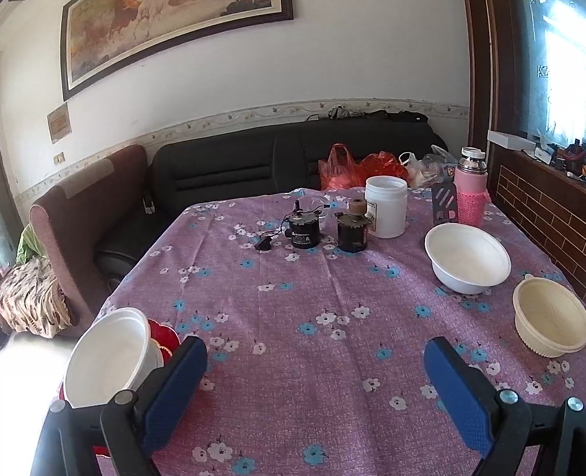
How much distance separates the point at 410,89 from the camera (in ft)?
4.94

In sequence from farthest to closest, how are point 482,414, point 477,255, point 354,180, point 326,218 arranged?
point 354,180, point 326,218, point 477,255, point 482,414

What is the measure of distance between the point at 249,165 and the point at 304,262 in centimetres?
118.4

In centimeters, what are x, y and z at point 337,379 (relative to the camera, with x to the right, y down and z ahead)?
(4.8, 15.8, 27.2)

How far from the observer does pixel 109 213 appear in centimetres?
132.8

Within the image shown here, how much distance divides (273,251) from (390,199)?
0.803 ft

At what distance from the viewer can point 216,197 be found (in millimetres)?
1548

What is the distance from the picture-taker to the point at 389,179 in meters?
0.53

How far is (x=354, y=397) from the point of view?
0.25 meters

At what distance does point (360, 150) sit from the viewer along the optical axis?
4.788 feet

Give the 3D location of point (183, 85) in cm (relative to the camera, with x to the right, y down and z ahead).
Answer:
(-75.4, -103.8, 153.0)

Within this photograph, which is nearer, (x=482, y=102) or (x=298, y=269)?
(x=298, y=269)

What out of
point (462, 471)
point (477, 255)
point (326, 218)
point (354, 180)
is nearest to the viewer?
point (462, 471)

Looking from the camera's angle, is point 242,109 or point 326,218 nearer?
point 326,218

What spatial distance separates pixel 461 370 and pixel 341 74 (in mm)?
1813

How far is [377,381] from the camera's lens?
0.27 m

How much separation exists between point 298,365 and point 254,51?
178.0 centimetres

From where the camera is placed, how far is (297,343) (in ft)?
1.09

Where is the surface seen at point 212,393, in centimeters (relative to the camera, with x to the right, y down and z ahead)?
(-9.9, 17.9, 27.2)

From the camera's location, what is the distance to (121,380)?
0.880ft

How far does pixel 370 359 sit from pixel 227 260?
0.33 metres

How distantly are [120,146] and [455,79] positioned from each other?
2492 mm
